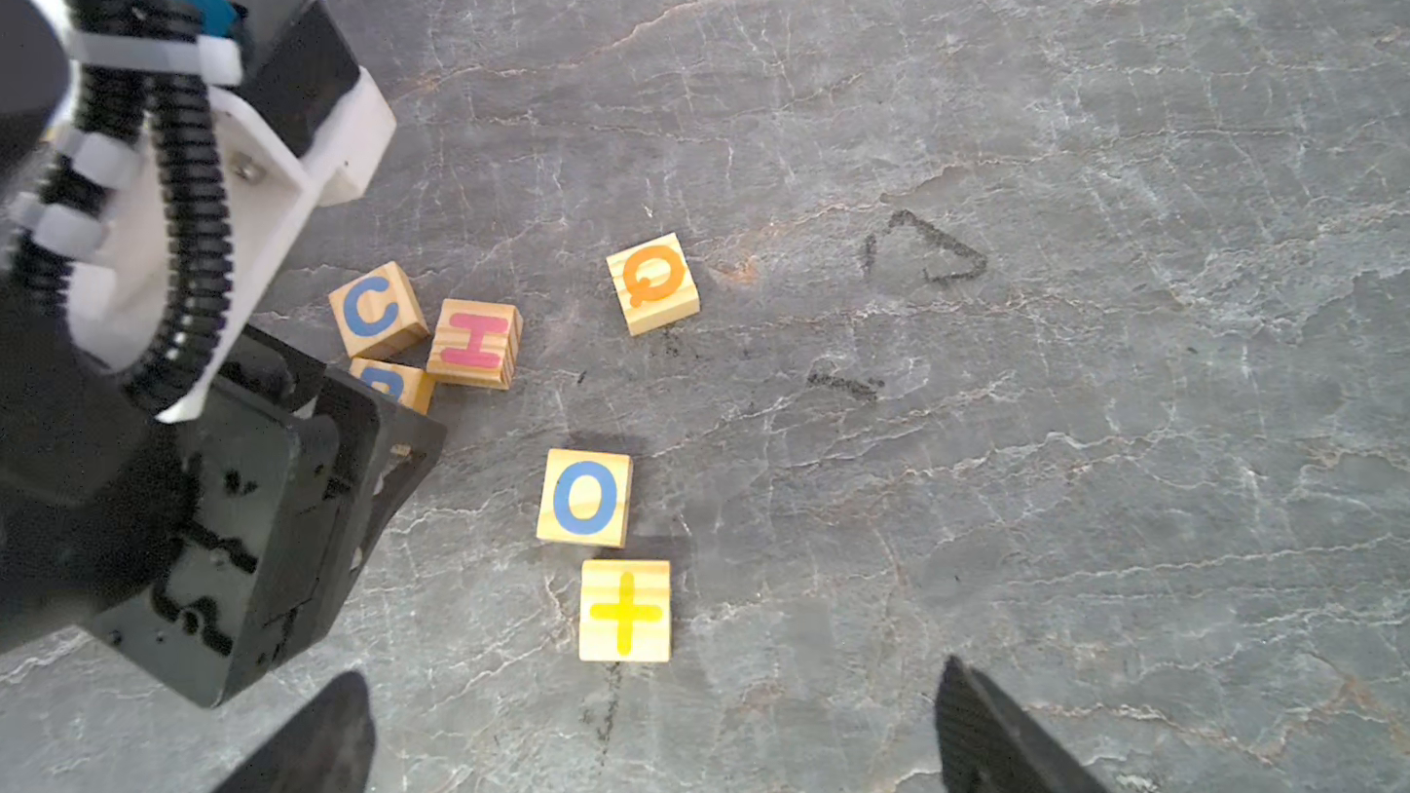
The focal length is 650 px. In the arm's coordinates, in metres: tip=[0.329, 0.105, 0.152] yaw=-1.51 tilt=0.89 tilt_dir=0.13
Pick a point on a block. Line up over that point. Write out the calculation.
Block: pixel (623, 585)
Spot straight below the gripper: (689, 683)
Error right in the image ≈ -0.020 m
Error up in the image ≈ 0.028 m
Image right, in the arm's axes = (cos(yaw), sin(yaw)) = (cos(-1.51), sin(-1.51)) = (0.061, -0.998)
Image up, in the arm's axes = (-sin(yaw), cos(yaw)) = (0.998, 0.061)
Move = error right · image right + error up · image up = -0.020 · (0.061, -0.998) + 0.028 · (0.998, 0.061) = (0.027, 0.022) m
New position = tip + move = (0.329, 0.105) + (0.027, 0.022) = (0.356, 0.127) m
Length of the move = √(0.027² + 0.022²) = 0.035 m
Already lined up (within 0.02 m)? 0.035 ≥ 0.02, so no
